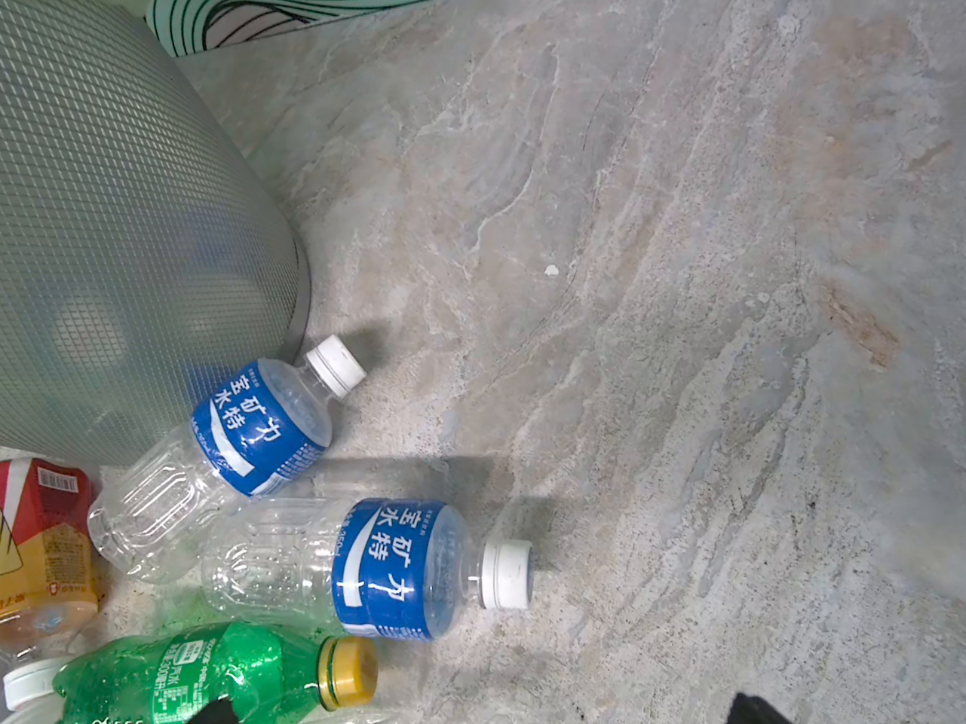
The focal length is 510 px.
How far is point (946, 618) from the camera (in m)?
0.229
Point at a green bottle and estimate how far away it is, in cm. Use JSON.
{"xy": [136, 686], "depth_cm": 24.4}
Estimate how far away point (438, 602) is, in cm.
23.1
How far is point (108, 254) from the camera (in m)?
0.221
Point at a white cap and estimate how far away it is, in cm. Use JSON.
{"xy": [332, 360], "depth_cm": 29.1}
